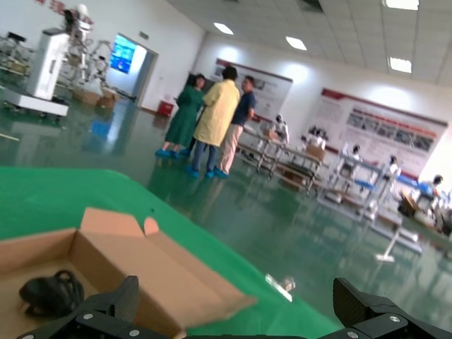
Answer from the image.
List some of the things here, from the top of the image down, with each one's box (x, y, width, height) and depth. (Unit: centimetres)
white wheeled robot: [4, 4, 87, 117], 348.7 cm
blue display screen: [110, 35, 27, 38], 589.2 cm
humanoid robot: [89, 40, 23, 46], 542.3 cm
white wall poster: [211, 59, 81, 62], 607.2 cm
open cardboard box: [8, 61, 19, 14], 420.9 cm
white wall poster: [312, 89, 136, 90], 514.5 cm
red box: [157, 101, 17, 16], 645.0 cm
humanoid robot: [257, 114, 33, 43], 553.8 cm
open cardboard box: [263, 129, 15, 11], 558.9 cm
open cardboard box: [306, 144, 20, 18], 509.4 cm
humanoid robot: [336, 145, 26, 46], 510.8 cm
humanoid robot: [364, 155, 37, 65], 455.9 cm
humanoid robot: [411, 174, 33, 40], 366.2 cm
open cardboard box: [399, 192, 21, 26], 275.5 cm
open cardboard box: [0, 208, 256, 131], 42.8 cm
black coiled cable: [19, 270, 65, 48], 31.8 cm

